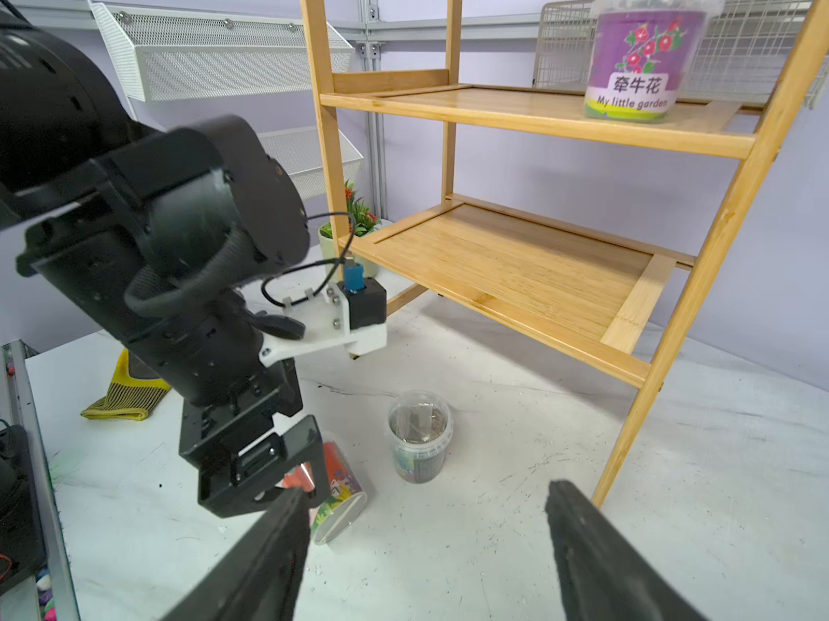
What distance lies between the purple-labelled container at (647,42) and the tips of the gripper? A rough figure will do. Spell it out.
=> twenty-five centimetres
